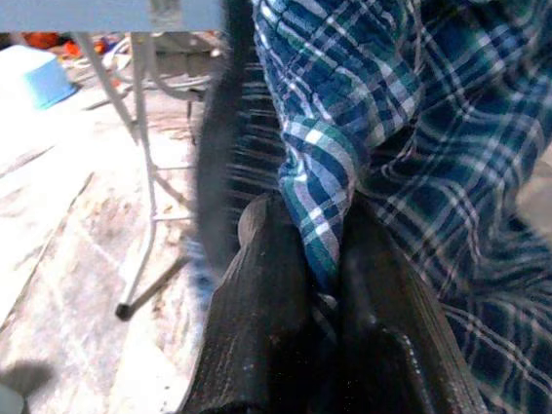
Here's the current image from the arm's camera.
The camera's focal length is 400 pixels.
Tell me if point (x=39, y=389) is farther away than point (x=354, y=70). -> Yes.
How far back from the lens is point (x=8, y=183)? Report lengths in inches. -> About 50.5 in.
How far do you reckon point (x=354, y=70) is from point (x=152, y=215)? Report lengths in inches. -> About 36.9 in.
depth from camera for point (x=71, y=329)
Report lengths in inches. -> About 35.6 in.
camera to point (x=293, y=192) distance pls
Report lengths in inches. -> About 2.8 in.
